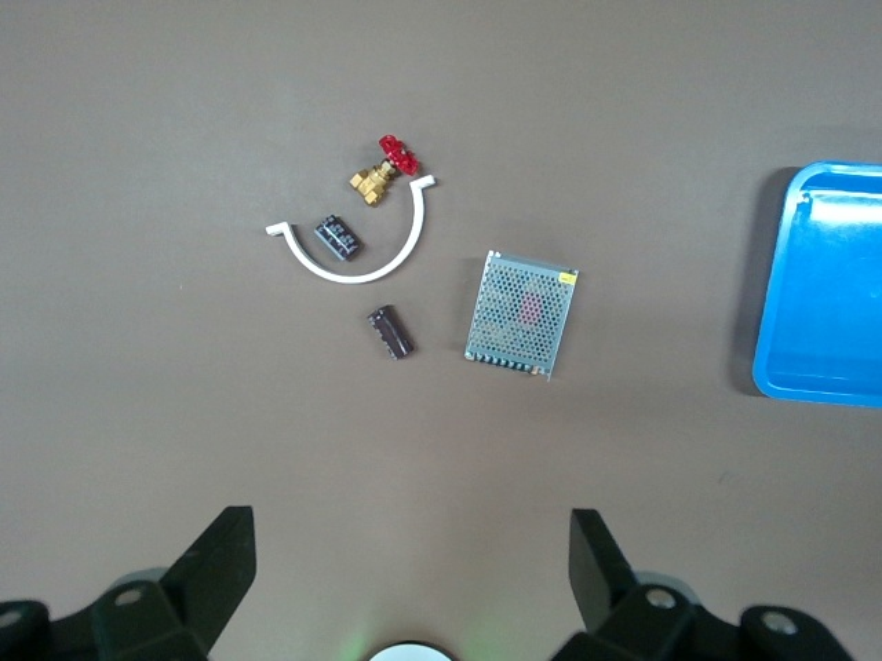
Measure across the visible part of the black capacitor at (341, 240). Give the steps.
Physical span ≈ 5.0 cm
Endpoints: (322, 221), (354, 253)
Span in the image = √((354 − 322)² + (253 − 221)²) = 45 px
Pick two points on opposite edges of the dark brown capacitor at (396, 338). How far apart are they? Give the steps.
Physical span ≈ 6.4 cm
Endpoints: (377, 308), (407, 355)
Span in the image = √((407 − 377)² + (355 − 308)²) = 56 px
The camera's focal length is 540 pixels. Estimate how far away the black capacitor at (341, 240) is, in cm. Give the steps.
Distance from the camera = focal length × physical span / span in the image = 540 × 5.0 / 45 = 60.0 cm
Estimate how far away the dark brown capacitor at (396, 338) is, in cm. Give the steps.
Distance from the camera = focal length × physical span / span in the image = 540 × 6.4 / 56 = 61.7 cm
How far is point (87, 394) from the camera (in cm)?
66.9
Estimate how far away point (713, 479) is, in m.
0.659
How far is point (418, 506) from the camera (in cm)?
68.0
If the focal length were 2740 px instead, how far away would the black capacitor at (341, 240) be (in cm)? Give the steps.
Distance from the camera = focal length × physical span / span in the image = 2740 × 5.0 / 45 = 304.4 cm
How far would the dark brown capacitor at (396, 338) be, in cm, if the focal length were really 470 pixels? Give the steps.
Distance from the camera = focal length × physical span / span in the image = 470 × 6.4 / 56 = 53.7 cm
